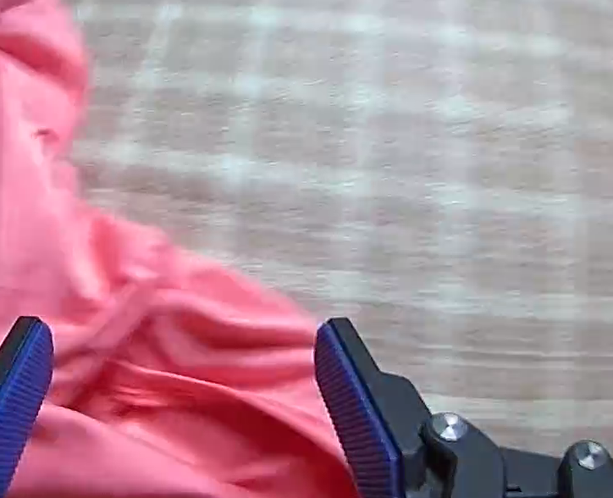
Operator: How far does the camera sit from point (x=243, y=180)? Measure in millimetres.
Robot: 247 mm
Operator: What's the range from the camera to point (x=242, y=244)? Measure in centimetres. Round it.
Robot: 24 cm
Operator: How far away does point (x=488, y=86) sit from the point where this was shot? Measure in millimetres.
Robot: 262 mm
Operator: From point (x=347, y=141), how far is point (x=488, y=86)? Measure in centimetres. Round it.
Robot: 9 cm
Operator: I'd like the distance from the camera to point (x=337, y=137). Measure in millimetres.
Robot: 253 mm
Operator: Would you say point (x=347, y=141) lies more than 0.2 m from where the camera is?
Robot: yes
